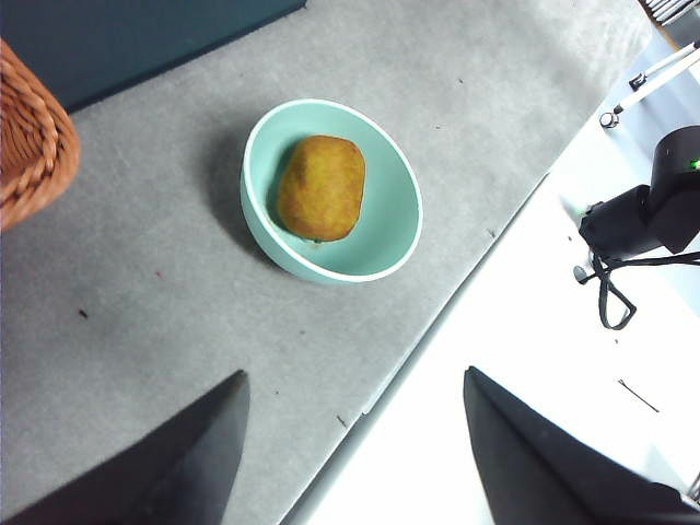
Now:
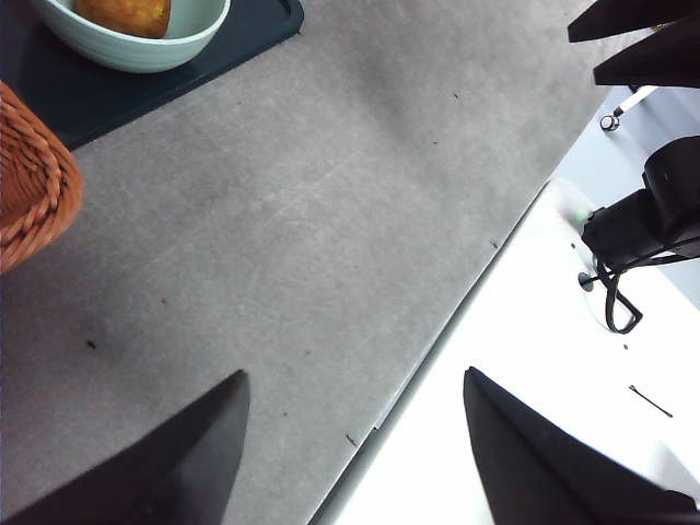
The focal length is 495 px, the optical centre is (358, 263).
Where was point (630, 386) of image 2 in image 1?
[619, 380]
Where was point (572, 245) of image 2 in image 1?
[569, 238]
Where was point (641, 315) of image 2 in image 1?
[635, 309]
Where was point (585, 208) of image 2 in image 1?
[584, 202]
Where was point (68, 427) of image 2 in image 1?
[57, 395]
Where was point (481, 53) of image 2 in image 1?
[488, 39]
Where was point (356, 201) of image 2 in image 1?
hidden
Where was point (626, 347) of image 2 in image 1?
[616, 341]
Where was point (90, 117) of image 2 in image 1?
[88, 81]
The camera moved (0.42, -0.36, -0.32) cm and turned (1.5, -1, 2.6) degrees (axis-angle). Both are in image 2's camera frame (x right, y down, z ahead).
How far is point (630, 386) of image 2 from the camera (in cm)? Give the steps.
Match in image 1: (619, 380)
Lens distortion: small
Corrected for the turn = (619, 380) rotated by (-1.5, 1, -2.6) degrees = (637, 383)
Disparity in x = 637 − 630 = 7 px, too small to triangulate
Depth ≈ 45.2 cm
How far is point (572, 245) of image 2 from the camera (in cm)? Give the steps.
Match in image 1: (569, 238)
Lens distortion: small
Corrected for the turn = (569, 238) rotated by (-1.5, 1, -2.6) degrees = (578, 241)
Disparity in x = 578 − 572 = 6 px, too small to triangulate
Depth ≈ 49.1 cm
